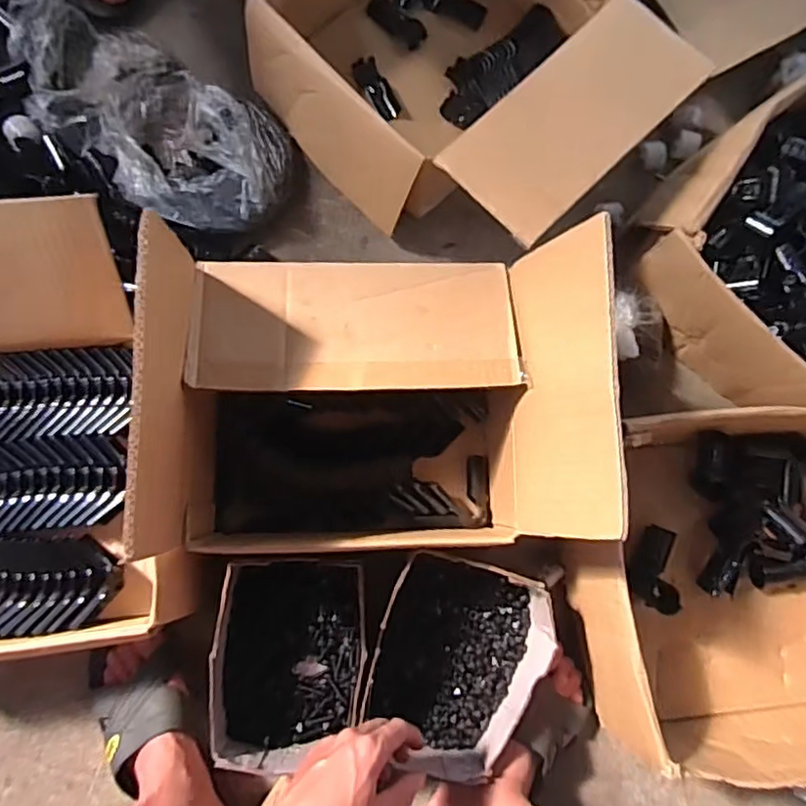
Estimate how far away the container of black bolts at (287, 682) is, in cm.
64.9
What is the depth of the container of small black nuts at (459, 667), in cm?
64.0
